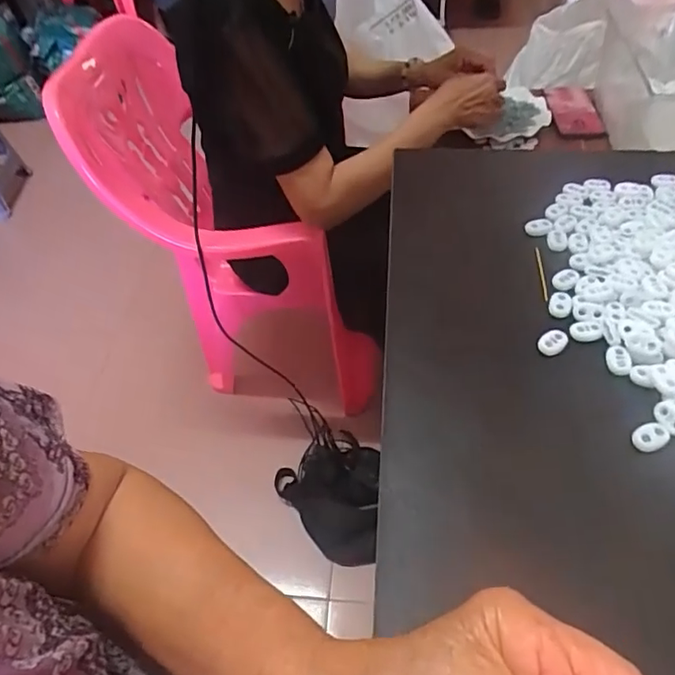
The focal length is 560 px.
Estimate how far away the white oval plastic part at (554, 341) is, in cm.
38.4
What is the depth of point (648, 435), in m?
0.333
